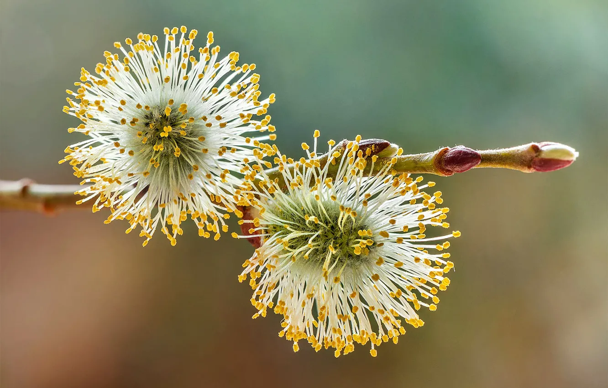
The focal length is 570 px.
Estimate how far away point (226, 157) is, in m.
0.066
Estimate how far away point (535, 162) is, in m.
0.053
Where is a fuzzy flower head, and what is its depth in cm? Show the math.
Pixel: (344, 247)
Endpoints: (260, 167), (419, 326)
Size in the image = √((419 - 260)² + (326 - 167)²) = 225 px
Actual size ≈ 2.6 cm
Depth = focal length × actual size / size in the image = 570 × 2.6 / 225 = 6.6 cm
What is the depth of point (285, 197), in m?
0.064
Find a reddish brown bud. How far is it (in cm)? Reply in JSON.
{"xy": [552, 157], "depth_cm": 5.2}
